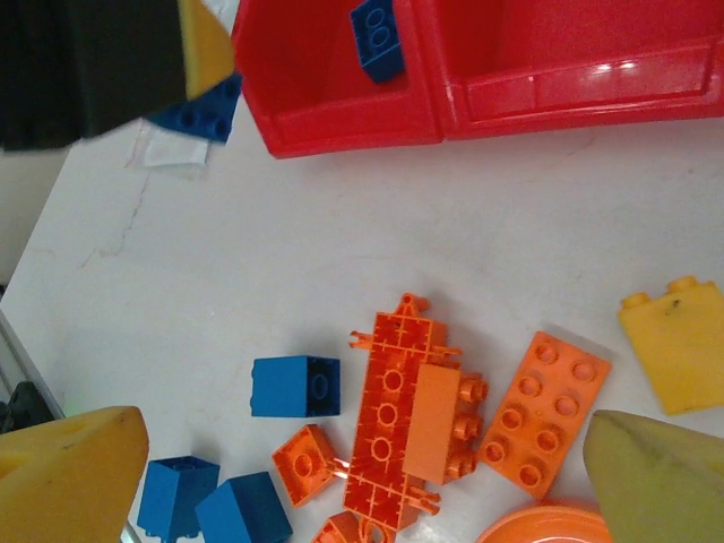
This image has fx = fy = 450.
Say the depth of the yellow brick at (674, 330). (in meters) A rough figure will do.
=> 0.15 m.
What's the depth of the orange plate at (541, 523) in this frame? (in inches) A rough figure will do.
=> 7 in.
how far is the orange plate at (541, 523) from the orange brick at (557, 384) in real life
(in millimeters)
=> 55 mm.
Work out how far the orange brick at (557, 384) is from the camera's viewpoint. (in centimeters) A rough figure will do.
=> 19 cm.
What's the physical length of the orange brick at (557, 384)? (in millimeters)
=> 62 mm.
